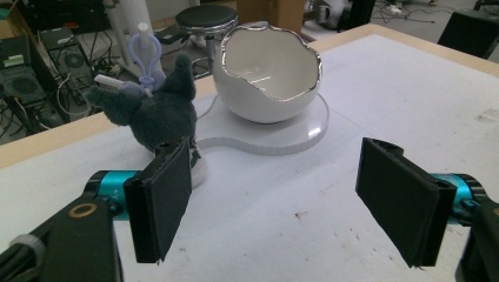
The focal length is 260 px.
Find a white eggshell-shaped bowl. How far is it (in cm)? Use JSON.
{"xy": [267, 75], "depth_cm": 36.5}
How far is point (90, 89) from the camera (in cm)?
20.8
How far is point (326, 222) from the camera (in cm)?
25.0
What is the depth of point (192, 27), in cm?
120.4
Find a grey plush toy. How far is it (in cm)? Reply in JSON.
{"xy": [154, 115], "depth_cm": 22.3}
